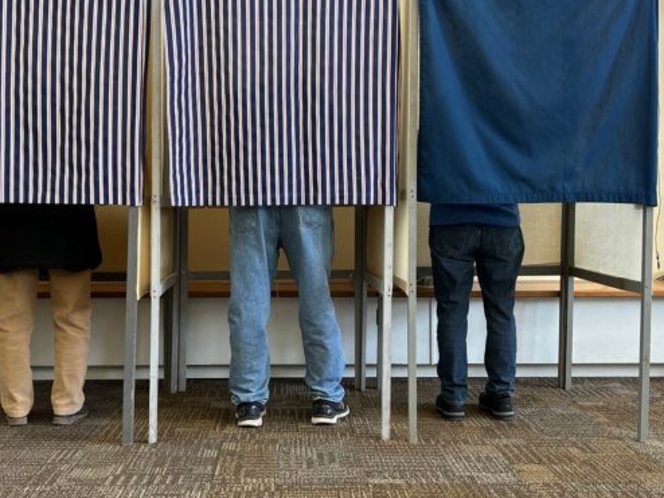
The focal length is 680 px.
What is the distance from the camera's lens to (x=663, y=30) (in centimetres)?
376

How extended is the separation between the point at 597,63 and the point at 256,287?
4.88 ft

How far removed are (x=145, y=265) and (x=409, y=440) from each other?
1.15 meters

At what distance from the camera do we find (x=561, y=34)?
8.03 ft

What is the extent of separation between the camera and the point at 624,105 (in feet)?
8.14

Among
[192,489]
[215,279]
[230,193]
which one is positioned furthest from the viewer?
[215,279]

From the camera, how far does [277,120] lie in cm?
238

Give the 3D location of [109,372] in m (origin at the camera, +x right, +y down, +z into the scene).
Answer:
(-1.11, 0.61, 3.35)

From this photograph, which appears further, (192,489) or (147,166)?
(147,166)

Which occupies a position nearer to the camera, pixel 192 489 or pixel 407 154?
pixel 192 489

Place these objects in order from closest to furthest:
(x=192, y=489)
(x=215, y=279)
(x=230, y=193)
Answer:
(x=192, y=489), (x=230, y=193), (x=215, y=279)

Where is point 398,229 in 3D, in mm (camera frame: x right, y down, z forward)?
(250, -76, 2602)

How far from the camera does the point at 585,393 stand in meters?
3.25

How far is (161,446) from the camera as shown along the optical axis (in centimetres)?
240

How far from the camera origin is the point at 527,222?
3.52 m

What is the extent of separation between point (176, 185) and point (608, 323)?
2.31 metres

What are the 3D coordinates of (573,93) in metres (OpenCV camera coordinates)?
(0.86, -0.56, 2.47)

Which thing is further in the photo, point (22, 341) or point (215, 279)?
point (215, 279)

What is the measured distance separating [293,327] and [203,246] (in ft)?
2.26

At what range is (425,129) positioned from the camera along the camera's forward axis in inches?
97.7

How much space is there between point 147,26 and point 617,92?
169 centimetres

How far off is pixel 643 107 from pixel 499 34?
1.88ft

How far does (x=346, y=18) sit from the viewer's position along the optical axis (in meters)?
2.37
